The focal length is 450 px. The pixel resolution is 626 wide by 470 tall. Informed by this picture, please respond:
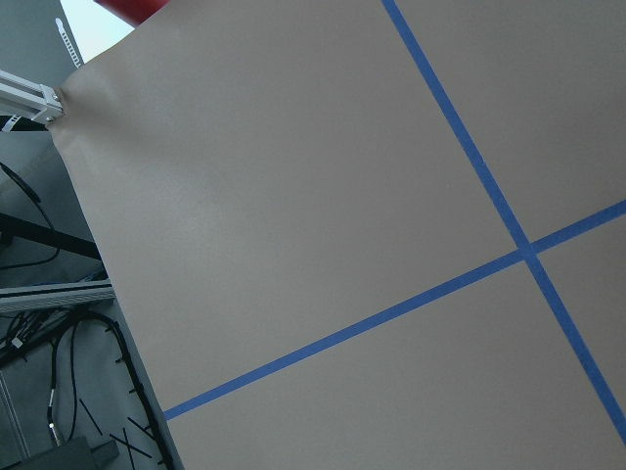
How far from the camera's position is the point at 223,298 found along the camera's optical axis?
0.459 m

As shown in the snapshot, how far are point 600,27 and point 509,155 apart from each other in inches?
4.74

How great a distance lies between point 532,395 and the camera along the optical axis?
1.213 feet

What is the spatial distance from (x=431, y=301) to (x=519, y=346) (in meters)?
0.078

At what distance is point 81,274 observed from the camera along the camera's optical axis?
1555 mm

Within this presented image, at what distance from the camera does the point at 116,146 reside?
0.505 metres

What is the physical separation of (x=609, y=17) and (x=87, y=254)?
1419mm

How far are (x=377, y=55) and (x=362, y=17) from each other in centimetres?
4.0

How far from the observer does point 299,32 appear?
44.2 cm

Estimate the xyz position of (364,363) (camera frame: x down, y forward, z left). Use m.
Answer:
(0.114, 0.413, -0.046)

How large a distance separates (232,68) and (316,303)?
9.92 inches

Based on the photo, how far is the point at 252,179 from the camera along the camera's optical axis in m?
0.453

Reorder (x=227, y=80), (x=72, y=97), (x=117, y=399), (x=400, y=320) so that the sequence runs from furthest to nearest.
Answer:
(x=117, y=399), (x=72, y=97), (x=227, y=80), (x=400, y=320)

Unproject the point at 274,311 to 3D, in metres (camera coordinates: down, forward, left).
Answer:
(0.072, 0.442, 0.038)

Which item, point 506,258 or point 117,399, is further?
point 117,399

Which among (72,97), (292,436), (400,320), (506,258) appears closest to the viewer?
(506,258)

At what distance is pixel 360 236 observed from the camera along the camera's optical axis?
418 mm

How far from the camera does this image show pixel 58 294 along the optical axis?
3.761 ft

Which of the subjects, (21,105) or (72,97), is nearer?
(21,105)

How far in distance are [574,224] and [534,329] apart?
90mm

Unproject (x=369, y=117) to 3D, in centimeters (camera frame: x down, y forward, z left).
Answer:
(-11.1, 41.9, -5.1)

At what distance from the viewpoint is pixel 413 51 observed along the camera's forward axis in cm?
40.8

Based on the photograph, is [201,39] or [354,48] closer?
[354,48]
